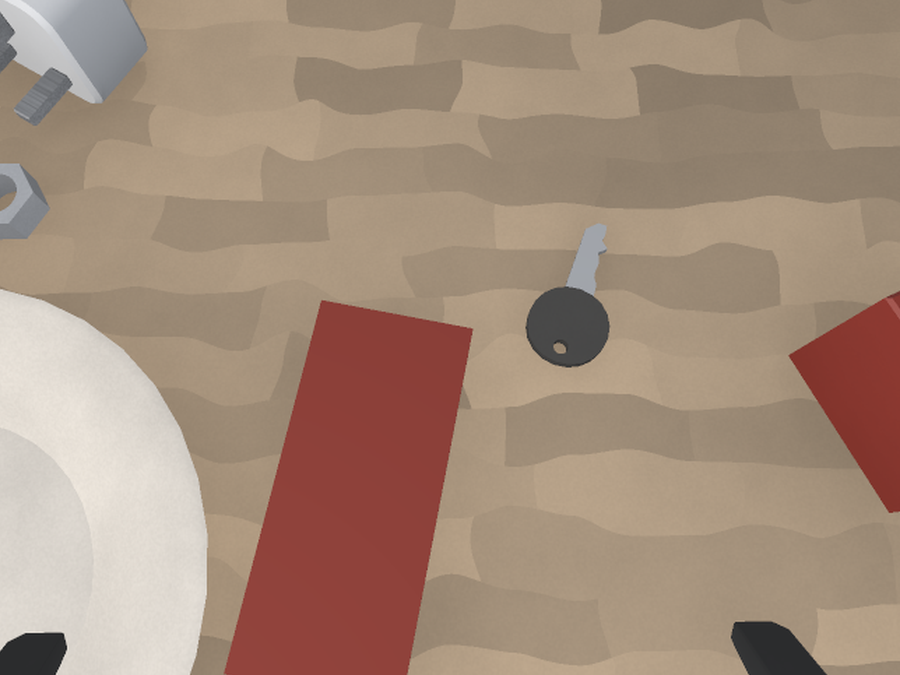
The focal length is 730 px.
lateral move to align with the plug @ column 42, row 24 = Left by 9.3 centimeters
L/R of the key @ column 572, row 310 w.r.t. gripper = Right
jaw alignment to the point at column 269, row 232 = Left by 3.7 centimeters and up by 2.5 centimeters
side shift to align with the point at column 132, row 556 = Left by 6.4 centimeters
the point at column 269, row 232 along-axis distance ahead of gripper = 12.9 centimeters
